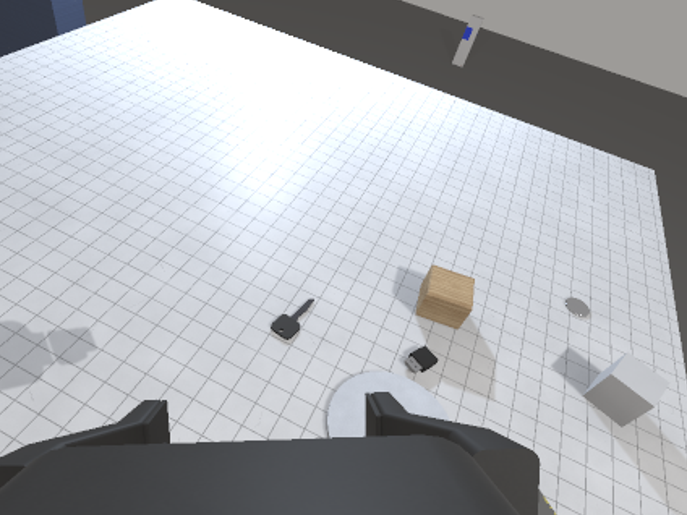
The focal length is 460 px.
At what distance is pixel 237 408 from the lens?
340mm

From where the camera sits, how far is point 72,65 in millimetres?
644

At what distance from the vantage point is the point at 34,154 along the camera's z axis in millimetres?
492

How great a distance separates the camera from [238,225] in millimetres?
490

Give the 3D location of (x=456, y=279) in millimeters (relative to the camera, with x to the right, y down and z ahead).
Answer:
(106, 23, 460)

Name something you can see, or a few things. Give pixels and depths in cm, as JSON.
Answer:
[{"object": "key", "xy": [289, 323], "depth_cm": 41.0}, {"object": "block", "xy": [446, 297], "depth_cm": 43.9}, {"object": "plug", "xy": [420, 360], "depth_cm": 41.0}, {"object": "coin", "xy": [577, 306], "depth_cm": 52.5}]

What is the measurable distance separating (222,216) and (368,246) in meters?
0.163

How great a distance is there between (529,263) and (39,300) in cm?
51.2

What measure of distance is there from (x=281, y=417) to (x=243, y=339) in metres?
0.078

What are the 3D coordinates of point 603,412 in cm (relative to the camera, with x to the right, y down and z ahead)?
(23.1, 14.1, 43.0)

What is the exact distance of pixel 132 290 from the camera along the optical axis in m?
0.395

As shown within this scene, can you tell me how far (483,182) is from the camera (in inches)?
26.48

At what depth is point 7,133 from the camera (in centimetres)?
50.7

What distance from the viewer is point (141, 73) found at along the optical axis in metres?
0.672
